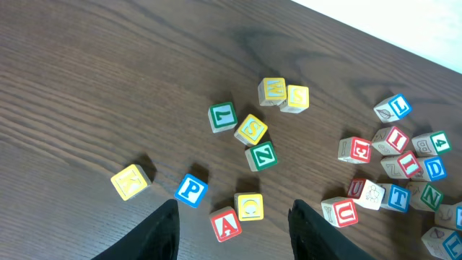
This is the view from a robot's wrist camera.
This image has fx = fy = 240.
If you numbered the yellow cube located at x=250, y=131 and the block located at x=393, y=108 from left to right, which would get number 1: the block located at x=393, y=108 or the yellow cube located at x=250, y=131? the yellow cube
To approach the yellow cube located at x=250, y=131 from the side facing the block located at x=393, y=108, do I come in from the left or right, in the camera view? right
